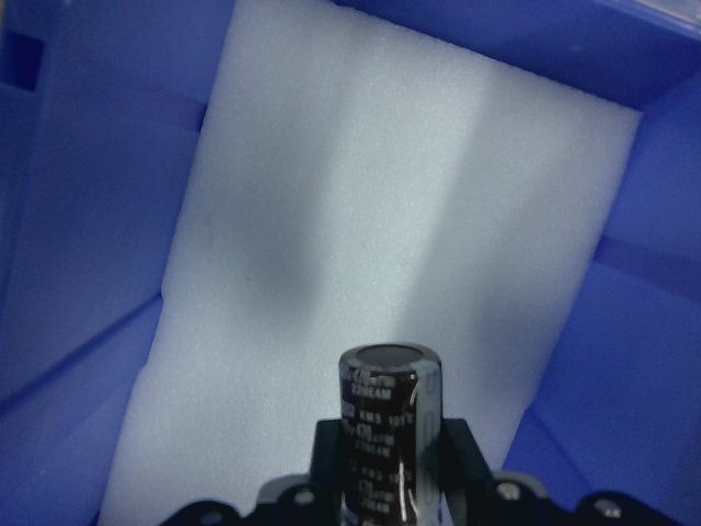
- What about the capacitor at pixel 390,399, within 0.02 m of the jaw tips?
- No.
